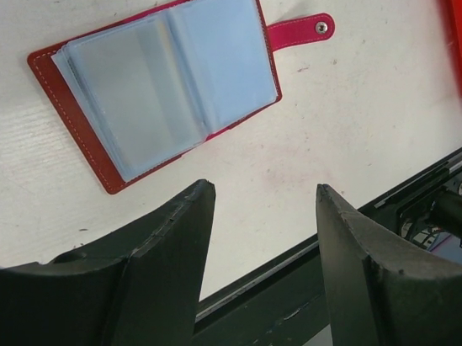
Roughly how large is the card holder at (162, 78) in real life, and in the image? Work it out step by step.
Real span ≈ 15.7 cm
Opposite edges: (66, 125), (272, 50)
Apparent span = √((272 − 66)² + (125 − 50)²) = 219 px
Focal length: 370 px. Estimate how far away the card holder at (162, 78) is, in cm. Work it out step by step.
Depth = focal length × real span / apparent span = 370 × 15.7 / 219 = 26.5 cm
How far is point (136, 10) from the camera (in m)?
0.23
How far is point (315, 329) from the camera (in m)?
0.49
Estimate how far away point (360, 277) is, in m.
0.07
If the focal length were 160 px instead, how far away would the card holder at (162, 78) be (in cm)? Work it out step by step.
Depth = focal length × real span / apparent span = 160 × 15.7 / 219 = 11.5 cm
